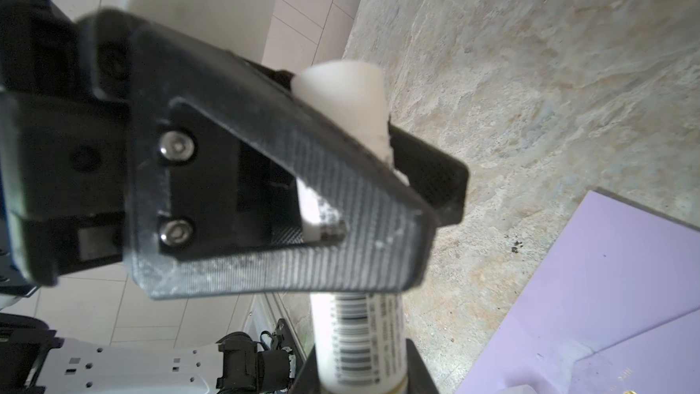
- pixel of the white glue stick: (362, 343)
